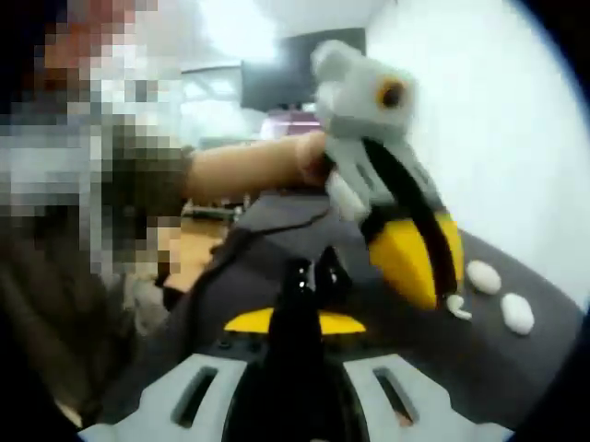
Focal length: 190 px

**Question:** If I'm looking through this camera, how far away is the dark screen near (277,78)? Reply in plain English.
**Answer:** Maybe 71.7 cm.

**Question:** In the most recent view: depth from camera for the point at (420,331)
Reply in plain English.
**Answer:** 10.6 cm, roughly.

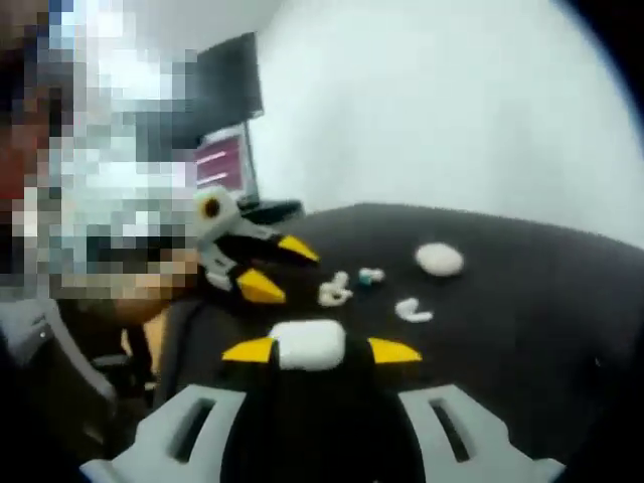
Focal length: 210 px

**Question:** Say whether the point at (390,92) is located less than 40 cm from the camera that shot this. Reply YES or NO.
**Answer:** NO

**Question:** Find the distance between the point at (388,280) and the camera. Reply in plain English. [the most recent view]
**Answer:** It's about 23.9 cm away.

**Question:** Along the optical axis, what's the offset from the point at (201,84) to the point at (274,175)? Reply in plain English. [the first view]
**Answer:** Around -189.8 cm, I think.

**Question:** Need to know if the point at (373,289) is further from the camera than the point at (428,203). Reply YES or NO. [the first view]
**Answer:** YES

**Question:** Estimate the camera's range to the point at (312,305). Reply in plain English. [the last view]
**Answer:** Maybe 21.8 cm.

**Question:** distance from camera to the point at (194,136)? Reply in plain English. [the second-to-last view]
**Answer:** Close to 239.4 cm.

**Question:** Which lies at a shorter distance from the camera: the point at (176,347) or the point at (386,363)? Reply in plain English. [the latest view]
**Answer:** The point at (386,363) is the nearer one.

